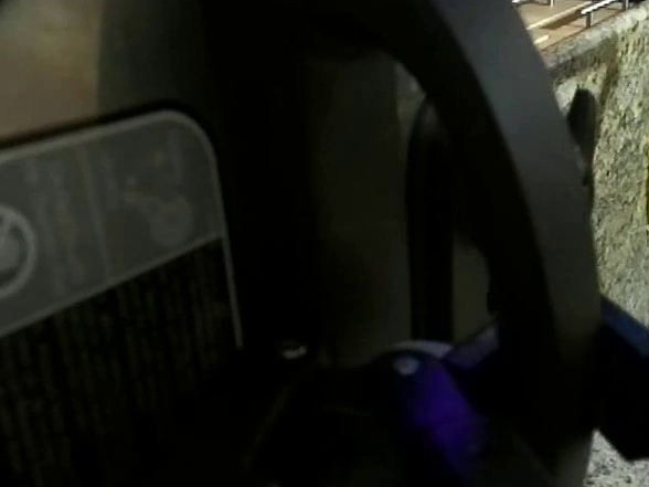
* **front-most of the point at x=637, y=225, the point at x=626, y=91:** the point at x=626, y=91
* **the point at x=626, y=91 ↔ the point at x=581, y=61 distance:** 16 cm
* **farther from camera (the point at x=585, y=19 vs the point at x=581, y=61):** the point at x=585, y=19
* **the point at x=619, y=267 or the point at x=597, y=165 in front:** the point at x=597, y=165
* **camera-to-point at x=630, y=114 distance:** 104 cm
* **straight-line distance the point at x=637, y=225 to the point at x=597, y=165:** 23 cm
